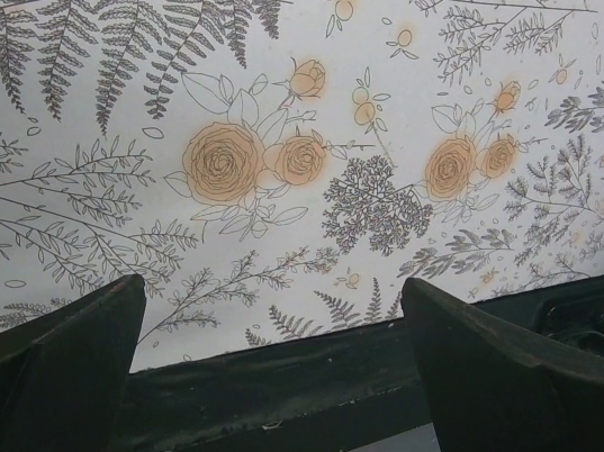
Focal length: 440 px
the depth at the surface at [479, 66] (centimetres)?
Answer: 25.8 cm
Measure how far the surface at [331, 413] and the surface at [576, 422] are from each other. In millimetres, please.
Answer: 276 mm
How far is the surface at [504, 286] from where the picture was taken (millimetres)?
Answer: 358 mm
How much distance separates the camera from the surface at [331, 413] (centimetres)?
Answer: 32.1 cm
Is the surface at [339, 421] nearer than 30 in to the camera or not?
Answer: yes
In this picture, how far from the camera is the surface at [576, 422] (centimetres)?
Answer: 6.7 cm
